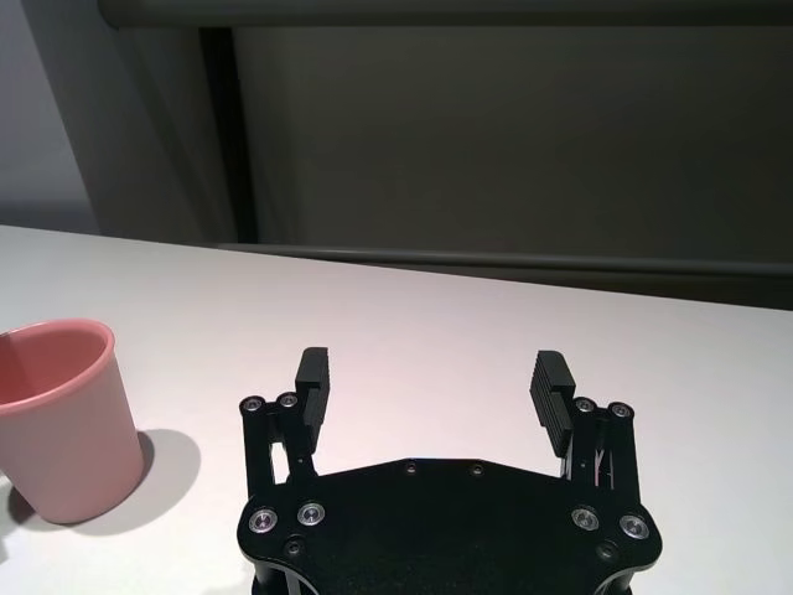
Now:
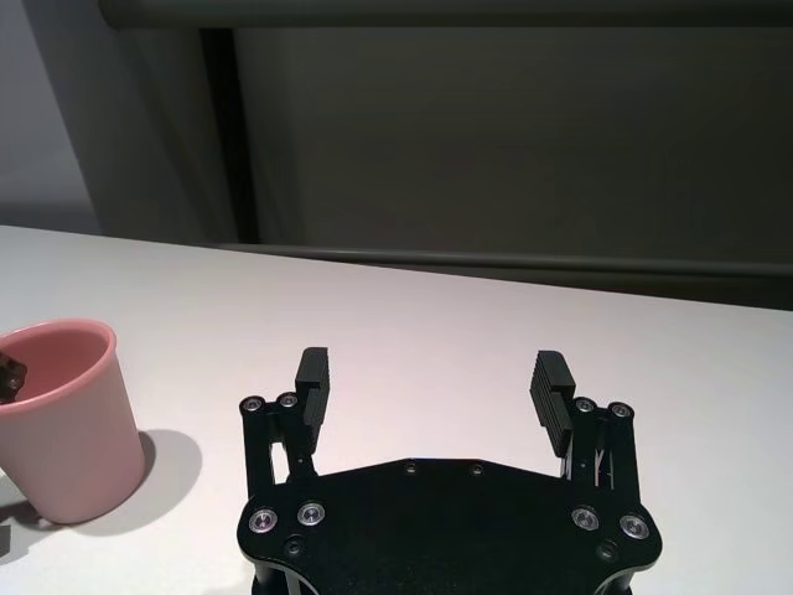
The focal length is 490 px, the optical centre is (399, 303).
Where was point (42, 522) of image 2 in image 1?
[40, 523]
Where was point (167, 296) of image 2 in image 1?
[166, 296]
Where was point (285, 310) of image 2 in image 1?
[285, 310]
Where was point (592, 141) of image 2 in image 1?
[592, 141]
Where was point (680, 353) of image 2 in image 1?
[682, 353]
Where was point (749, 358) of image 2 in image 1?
[750, 358]
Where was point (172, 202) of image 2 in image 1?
[172, 202]
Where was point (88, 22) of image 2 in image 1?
[87, 22]
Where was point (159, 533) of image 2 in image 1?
[157, 534]
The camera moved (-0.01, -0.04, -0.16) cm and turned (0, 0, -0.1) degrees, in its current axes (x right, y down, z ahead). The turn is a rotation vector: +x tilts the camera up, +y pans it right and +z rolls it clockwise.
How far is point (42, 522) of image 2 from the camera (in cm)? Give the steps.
Same point in image 1: (40, 523)
Lens distortion: small
Without the rotation = (40, 523) rotated by (0, 0, 0.1) degrees = (40, 522)
Shift in x = 40 - 42 = -2 px, too small to triangulate
Estimated depth ≈ 23.9 cm
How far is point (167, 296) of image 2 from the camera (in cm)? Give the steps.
Same point in image 1: (166, 296)
Lens distortion: small
Without the rotation = (166, 296) rotated by (0, 0, 0.1) degrees = (166, 296)
Shift in x = 166 - 167 = -1 px, too small to triangulate
Estimated depth ≈ 43.1 cm
